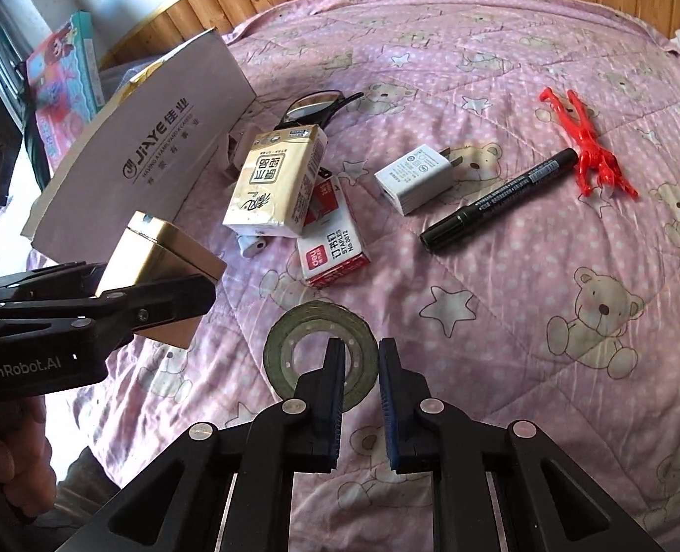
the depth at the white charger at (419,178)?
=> About 17.4cm
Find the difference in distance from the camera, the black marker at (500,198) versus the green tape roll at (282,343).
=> About 3.7cm
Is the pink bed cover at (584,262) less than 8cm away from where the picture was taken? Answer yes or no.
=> No
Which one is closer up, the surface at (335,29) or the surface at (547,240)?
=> The surface at (547,240)
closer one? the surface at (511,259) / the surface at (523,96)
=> The surface at (511,259)
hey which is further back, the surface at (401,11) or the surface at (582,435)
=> The surface at (401,11)
